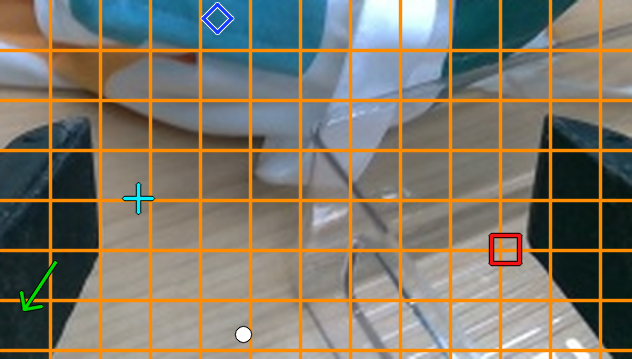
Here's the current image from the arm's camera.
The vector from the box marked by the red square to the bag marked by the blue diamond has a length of 15.1 cm.
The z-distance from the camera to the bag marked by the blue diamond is 19.9 cm.
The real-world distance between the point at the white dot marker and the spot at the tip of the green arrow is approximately 15.3 cm.
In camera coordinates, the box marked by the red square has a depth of 26.5 cm.
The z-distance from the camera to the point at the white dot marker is 22.0 cm.
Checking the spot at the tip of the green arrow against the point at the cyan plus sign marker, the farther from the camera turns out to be the point at the cyan plus sign marker.
